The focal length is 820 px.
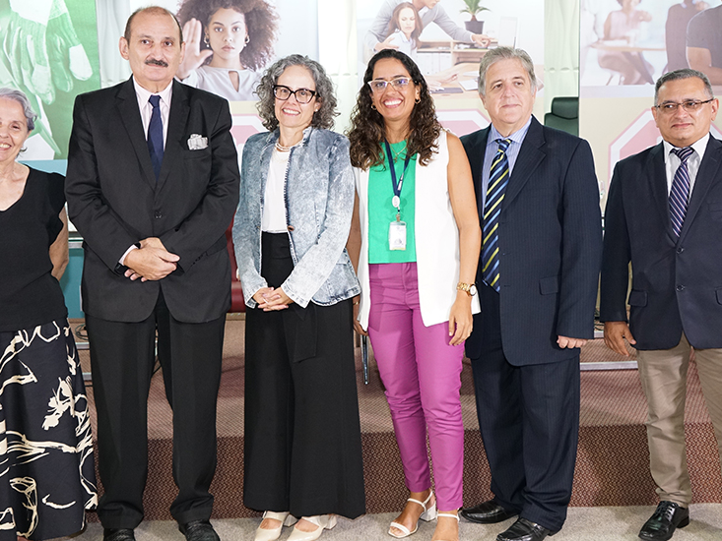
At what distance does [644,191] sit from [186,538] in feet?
6.54

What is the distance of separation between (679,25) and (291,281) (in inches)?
144

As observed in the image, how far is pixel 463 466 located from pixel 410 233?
1.02 m

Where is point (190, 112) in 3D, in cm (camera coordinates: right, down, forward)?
(-57, -52, 268)

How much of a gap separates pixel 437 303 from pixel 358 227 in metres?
0.39

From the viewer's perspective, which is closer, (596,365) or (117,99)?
(117,99)

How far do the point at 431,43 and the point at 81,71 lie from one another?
2263mm

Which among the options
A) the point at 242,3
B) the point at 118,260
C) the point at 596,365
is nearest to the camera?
the point at 118,260

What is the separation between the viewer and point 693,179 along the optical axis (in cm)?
270

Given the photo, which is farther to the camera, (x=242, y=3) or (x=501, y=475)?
(x=242, y=3)

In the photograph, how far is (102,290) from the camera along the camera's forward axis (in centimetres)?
262

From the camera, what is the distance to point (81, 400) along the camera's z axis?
274 centimetres

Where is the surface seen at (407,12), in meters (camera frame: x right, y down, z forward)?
(0.29, -1.62, 5.06)

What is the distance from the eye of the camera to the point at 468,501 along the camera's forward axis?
10.7 feet

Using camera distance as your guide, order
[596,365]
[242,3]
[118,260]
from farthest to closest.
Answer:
[242,3] → [596,365] → [118,260]

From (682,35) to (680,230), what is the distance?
2.88 metres

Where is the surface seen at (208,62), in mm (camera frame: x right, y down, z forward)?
(-979, -1336, 5169)

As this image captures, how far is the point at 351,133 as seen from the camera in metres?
2.73

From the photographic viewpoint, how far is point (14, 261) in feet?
8.47

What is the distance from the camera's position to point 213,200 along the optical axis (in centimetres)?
265

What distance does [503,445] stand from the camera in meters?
2.99

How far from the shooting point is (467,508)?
10.4ft

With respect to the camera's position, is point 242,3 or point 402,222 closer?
point 402,222
